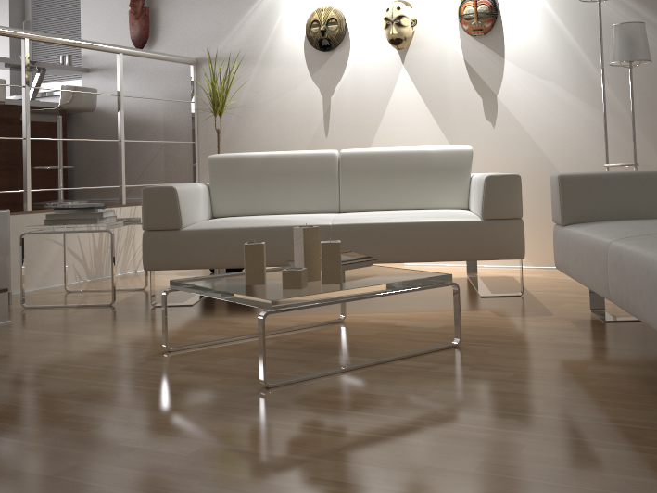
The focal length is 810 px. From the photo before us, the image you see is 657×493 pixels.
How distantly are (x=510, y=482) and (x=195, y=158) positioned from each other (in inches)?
185

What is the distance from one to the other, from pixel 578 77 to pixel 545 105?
10.0 inches

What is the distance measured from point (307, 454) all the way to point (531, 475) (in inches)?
19.2

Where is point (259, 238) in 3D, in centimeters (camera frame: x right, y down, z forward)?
(-32, -4, 380)

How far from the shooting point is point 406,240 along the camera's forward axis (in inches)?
147

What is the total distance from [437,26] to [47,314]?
284 centimetres

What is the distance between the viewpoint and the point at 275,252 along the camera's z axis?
12.5ft

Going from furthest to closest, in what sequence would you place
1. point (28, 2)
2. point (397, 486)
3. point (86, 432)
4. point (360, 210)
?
point (28, 2) > point (360, 210) > point (86, 432) > point (397, 486)

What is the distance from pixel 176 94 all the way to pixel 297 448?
15.1 ft

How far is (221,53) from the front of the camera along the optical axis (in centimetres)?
585

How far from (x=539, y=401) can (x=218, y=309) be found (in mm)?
2004

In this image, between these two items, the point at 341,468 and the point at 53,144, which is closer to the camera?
the point at 341,468

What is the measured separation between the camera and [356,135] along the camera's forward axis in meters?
5.37

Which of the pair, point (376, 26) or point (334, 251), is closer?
point (334, 251)

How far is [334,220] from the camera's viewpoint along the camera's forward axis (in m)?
3.85

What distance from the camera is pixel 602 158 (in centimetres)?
459

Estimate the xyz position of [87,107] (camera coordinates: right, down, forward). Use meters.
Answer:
(-1.78, -1.03, 5.98)

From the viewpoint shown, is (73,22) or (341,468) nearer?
(341,468)

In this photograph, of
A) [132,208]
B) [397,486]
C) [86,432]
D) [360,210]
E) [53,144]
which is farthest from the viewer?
[53,144]

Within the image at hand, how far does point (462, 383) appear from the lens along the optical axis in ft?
7.84

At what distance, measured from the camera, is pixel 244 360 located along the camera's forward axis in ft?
9.17

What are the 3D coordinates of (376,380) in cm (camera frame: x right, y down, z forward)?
(14, 39, 246)

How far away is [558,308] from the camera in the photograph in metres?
3.51
